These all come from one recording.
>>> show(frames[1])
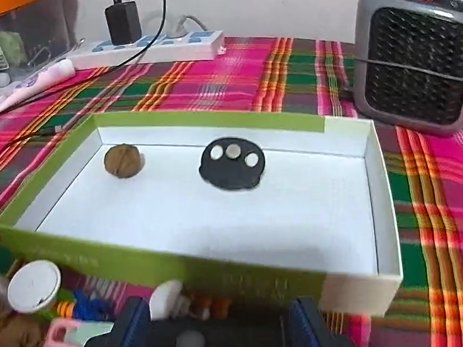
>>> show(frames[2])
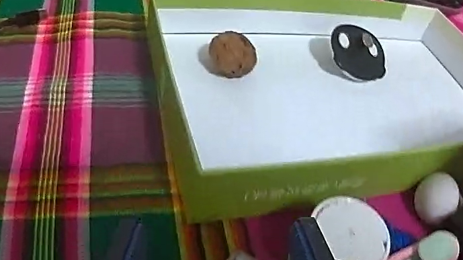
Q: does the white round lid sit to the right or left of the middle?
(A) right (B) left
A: A
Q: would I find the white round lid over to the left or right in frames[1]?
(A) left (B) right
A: A
